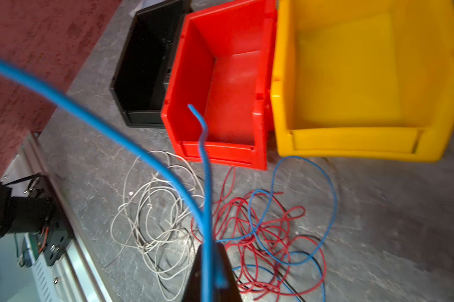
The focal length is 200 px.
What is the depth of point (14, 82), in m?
0.520
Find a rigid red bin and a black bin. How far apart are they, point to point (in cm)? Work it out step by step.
Rigid red bin: at (222, 63), depth ≈ 31.2 cm
Black bin: at (139, 81), depth ≈ 34.4 cm
Gap across the image ≈ 14.5 cm
Depth gap = 34.4 - 31.2 = 3.2 cm
Straight-line distance = √(gap across the image² + depth gap²) = √(14.5² + 3.2²) = 14.8 cm
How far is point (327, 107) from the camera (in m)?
0.224
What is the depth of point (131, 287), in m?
0.278
